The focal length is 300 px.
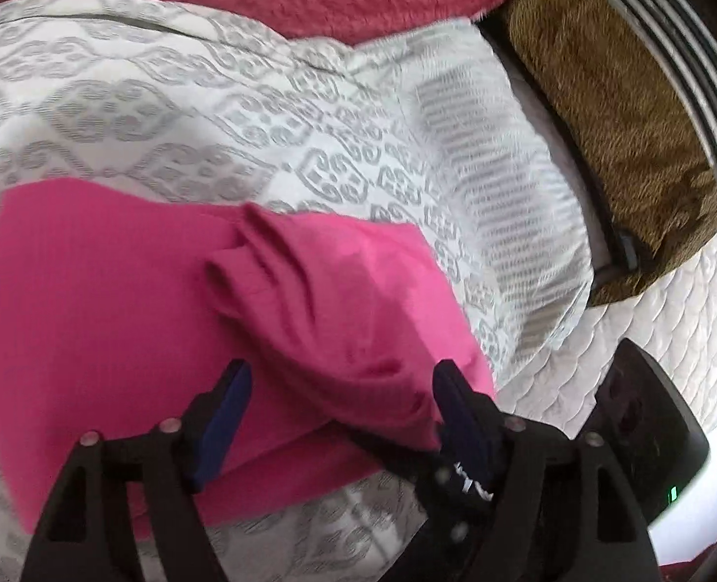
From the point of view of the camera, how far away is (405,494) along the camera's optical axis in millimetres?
180

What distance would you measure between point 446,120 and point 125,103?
50.0 cm

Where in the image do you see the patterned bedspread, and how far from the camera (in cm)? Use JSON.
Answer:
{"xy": [158, 125], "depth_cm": 14.4}

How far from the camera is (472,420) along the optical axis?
79 millimetres

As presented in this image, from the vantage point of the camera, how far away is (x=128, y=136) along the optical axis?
131 millimetres

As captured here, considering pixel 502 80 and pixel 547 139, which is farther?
pixel 547 139

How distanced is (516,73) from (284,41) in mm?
729

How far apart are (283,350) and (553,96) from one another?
0.906 metres

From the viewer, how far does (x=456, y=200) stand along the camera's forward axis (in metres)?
0.442

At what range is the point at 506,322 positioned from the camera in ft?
1.577

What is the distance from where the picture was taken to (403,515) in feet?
0.561

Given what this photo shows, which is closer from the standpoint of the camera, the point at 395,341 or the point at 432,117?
the point at 395,341

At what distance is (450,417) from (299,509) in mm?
101

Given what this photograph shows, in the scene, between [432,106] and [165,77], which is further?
[432,106]

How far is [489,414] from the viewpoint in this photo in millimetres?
80

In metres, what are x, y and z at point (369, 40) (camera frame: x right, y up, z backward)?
(0.024, 0.410, -0.367)

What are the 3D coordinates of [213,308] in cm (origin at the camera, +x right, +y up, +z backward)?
(-6.5, -0.8, -12.5)

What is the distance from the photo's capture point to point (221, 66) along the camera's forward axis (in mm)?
172
